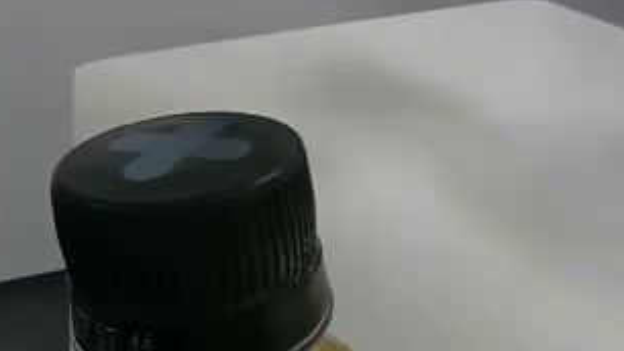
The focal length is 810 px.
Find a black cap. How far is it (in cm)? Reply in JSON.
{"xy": [178, 252], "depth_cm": 8.1}
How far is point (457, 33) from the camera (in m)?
0.913
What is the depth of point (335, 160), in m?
0.621
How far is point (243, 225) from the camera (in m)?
0.082
